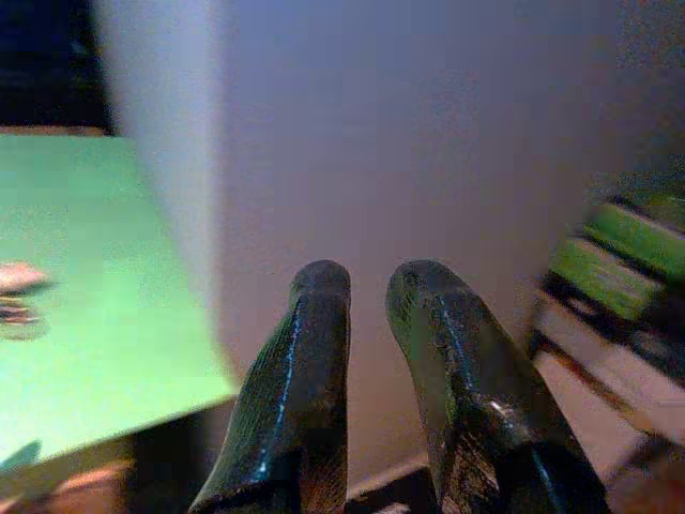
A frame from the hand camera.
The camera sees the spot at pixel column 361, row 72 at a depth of 280 millimetres.
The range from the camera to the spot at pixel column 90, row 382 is 344 millimetres.
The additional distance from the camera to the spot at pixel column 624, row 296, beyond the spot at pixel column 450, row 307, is 492 millimetres.
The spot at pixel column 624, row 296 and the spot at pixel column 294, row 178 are 495 millimetres apart.
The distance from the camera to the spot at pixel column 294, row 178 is 309 millimetres.
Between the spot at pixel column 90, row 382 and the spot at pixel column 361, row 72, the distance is 314 millimetres.
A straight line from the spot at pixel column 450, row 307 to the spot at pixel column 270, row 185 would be 249 millimetres long.
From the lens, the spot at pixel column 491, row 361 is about 63 millimetres away.
